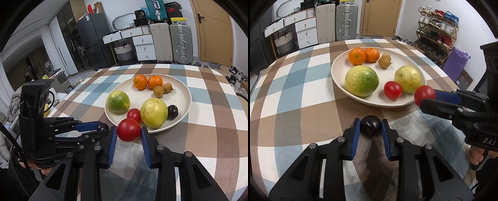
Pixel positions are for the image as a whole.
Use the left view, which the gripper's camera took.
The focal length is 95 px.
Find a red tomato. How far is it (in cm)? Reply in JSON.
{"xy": [129, 129], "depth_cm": 11.9}
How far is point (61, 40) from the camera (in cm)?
204.9
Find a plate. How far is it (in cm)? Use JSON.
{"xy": [183, 91], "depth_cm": 22.1}
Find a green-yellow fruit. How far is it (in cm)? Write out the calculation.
Location: (118, 101)
Edge pixels: (107, 97), (129, 106)
Size in the image = sqrt((129 - 107)^2 + (106 - 97)^2) = 24 px
Real size: about 5.7 cm
Distance = focal length * real size / size in the image = 95 * 5.7 / 24 = 22.6 cm
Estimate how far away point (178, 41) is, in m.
1.18
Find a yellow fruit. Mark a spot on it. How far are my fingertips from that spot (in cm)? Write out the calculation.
Where the fingertips would meet: at (129, 132), depth: about 12.9 cm
Yellow fruit: at (154, 112), depth: about 15.5 cm
Forward = object depth - fingertip depth = 15.5 - 12.9 = 2.6 cm
Right of the fingertips: about 4.2 cm
Down from the fingertips: about -2.7 cm
Distance = sqrt(forward^2 + right^2 + down^2) = sqrt(2.6^2 + 4.2^2 + (-2.7)^2) = 5.6 cm
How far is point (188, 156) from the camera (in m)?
0.06
